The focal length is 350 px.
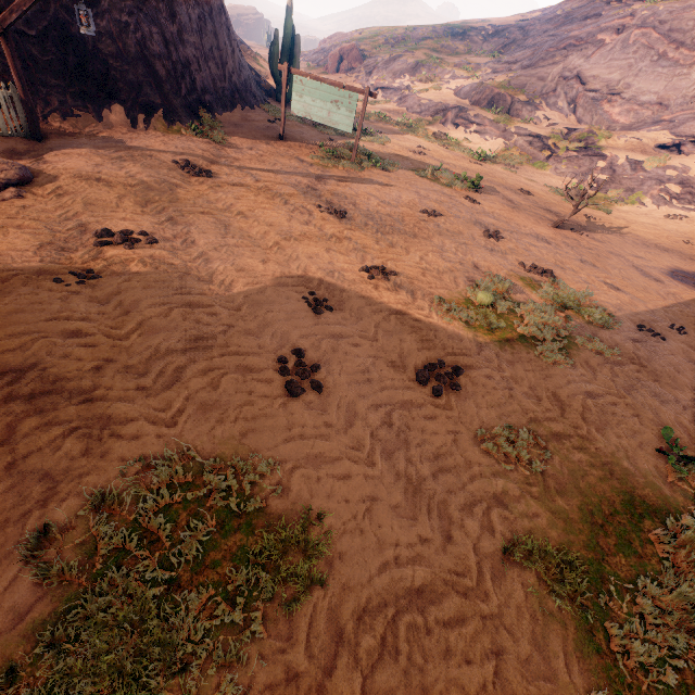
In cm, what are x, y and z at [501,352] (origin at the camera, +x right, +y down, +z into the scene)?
(246, 8, 557)

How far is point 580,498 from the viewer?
12.4 feet

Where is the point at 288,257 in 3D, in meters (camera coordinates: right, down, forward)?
(-1.07, -1.62, 6.29)

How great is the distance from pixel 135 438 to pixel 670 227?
19.3 meters

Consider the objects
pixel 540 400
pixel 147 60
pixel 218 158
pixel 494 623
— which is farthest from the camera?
pixel 147 60

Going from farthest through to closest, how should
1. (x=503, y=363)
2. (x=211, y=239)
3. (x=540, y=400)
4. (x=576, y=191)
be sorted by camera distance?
(x=576, y=191), (x=211, y=239), (x=503, y=363), (x=540, y=400)

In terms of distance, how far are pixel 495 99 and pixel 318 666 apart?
105 feet

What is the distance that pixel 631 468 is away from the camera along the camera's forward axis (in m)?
4.29

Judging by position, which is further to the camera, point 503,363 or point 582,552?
point 503,363

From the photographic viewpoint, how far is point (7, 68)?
7992 mm

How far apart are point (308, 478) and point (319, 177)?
965 cm

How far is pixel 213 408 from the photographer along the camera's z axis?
3.59m

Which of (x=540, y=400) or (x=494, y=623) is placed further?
(x=540, y=400)

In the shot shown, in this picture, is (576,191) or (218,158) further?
(576,191)

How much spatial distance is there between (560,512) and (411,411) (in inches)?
71.5

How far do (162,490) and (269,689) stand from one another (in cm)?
152

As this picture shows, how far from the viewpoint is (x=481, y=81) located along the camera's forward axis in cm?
2592

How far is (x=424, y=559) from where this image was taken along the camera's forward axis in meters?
2.97

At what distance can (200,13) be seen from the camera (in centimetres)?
1318

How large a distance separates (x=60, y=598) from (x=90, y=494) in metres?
0.70

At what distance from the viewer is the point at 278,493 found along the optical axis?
3039 mm

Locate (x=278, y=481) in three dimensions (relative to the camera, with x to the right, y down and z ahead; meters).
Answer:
(-0.63, 1.22, 3.15)

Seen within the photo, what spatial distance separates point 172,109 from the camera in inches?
412
